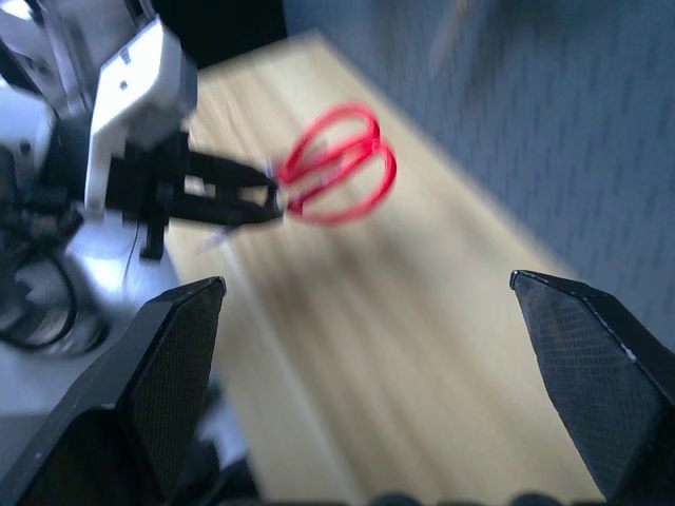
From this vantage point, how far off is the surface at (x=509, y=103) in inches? 12.8 inches
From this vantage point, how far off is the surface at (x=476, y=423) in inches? 11.4 inches
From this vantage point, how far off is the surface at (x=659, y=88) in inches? 8.8 inches
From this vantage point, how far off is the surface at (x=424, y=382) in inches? 12.1 inches
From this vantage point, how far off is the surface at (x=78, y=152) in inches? 8.2 inches
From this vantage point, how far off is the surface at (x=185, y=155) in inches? 9.1 inches
